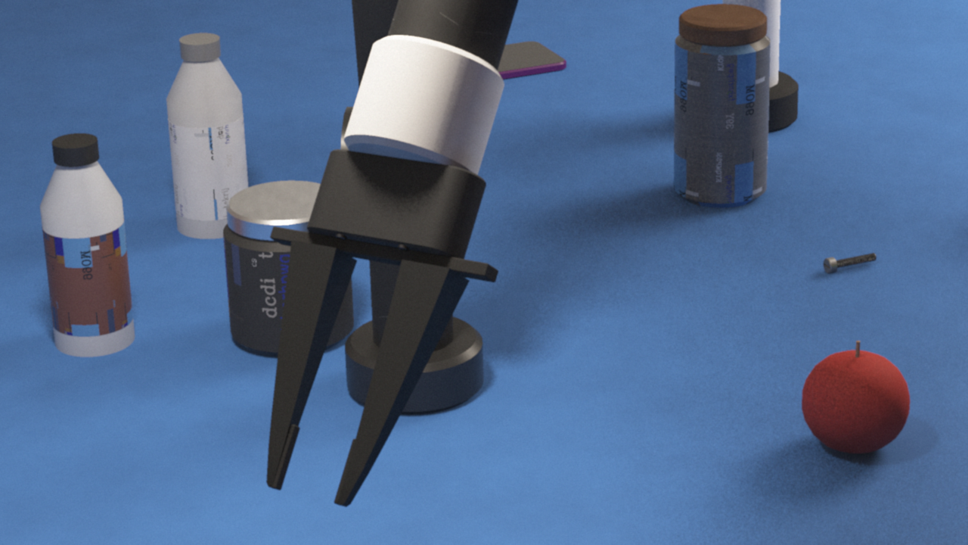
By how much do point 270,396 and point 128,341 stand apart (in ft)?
0.43

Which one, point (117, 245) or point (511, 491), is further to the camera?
point (117, 245)

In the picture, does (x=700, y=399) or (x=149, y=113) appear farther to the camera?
(x=149, y=113)

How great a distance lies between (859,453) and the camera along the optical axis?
134.8 cm

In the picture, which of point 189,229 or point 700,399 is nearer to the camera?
point 700,399

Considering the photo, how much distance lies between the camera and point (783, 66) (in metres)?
2.06

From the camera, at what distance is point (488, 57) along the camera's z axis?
1.01m

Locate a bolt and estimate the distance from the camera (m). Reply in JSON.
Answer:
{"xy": [835, 264], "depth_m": 1.608}

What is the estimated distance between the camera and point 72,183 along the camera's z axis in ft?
4.85

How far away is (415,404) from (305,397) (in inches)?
16.40

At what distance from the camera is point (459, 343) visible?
4.716 feet

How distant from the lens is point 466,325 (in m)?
1.46

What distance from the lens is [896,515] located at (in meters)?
1.29

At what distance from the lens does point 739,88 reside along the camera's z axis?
1.69 meters

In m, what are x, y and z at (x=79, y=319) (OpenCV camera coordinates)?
(-0.271, 0.031, 1.504)

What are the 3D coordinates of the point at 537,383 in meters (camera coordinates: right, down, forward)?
(0.035, 0.072, 1.461)

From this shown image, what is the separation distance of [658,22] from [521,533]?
39.53 inches

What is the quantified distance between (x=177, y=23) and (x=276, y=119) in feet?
1.05
